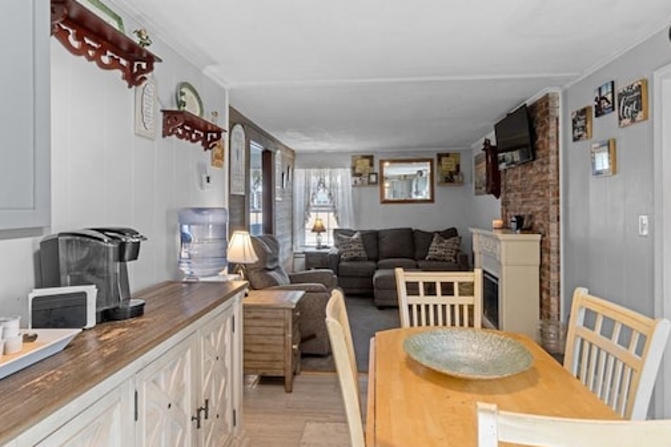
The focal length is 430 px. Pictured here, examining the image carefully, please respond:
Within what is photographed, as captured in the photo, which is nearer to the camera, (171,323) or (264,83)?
(171,323)

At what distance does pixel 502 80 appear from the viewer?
3308 mm

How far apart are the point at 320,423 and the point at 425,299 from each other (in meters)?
1.11

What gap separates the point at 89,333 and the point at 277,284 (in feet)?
8.26

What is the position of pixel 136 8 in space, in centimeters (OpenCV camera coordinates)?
(-98, -106, 213)

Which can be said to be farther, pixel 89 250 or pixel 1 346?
pixel 89 250

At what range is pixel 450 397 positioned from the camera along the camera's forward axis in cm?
126

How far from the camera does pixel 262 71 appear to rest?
3131mm

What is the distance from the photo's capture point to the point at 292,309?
3123mm

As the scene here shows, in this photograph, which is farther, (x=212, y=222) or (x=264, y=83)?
(x=264, y=83)

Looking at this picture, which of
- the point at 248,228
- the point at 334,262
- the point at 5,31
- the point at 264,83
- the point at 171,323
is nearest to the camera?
the point at 5,31

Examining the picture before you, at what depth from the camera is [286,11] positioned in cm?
216

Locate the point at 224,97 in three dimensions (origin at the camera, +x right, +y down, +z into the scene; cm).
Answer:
(-89, -101, 346)

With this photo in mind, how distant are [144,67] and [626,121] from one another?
2.83 meters

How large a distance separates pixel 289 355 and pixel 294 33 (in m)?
2.15

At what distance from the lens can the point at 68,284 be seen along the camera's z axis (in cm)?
149

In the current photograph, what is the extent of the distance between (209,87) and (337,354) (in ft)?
8.50

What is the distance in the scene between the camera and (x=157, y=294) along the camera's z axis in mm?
2045

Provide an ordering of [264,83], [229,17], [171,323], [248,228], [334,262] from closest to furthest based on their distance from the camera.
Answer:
[171,323] → [229,17] → [264,83] → [248,228] → [334,262]

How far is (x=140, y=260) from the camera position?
7.17 ft

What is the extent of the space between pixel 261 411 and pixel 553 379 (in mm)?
2051

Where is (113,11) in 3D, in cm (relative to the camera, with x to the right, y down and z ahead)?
(-103, -99, 202)

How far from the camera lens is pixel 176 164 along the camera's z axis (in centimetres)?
260
